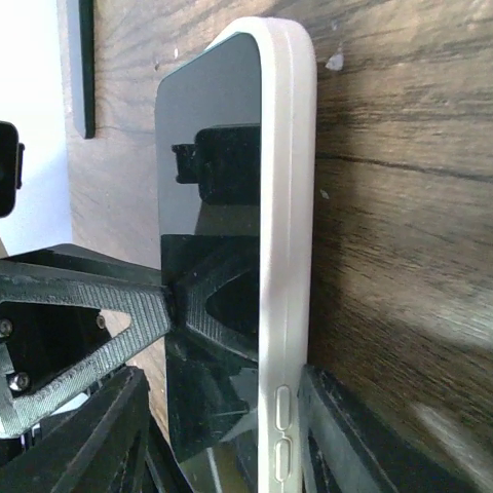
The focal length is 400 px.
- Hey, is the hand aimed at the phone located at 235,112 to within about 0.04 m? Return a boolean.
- False
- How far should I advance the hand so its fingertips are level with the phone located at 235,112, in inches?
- Approx. 1.0 in
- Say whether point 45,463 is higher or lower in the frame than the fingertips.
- Lower
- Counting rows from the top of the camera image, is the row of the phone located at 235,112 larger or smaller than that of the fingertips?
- Smaller
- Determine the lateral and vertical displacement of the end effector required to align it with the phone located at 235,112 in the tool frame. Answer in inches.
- Right 0.1 in, up 2.4 in
